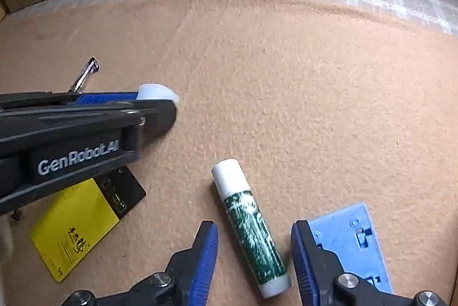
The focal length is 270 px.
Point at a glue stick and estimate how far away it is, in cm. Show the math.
Location: (250, 229)
Edges: (235, 234), (264, 221)
Size in pixels = √((264 - 235)² + (234 - 221)²) = 32 px
Physical size ≈ 1.5 cm
Distance from the camera = focal length × physical size / size in pixels = 270 × 1.5 / 32 = 12.7 cm
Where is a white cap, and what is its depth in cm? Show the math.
Location: (229, 176)
Edges: (222, 160), (235, 193)
Size in pixels = √((235 - 222)² + (193 - 160)²) = 35 px
Physical size ≈ 1.8 cm
Distance from the camera = focal length × physical size / size in pixels = 270 × 1.8 / 35 = 13.9 cm
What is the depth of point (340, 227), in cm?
12.5
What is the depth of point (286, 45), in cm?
18.2
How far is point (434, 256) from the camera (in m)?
0.119
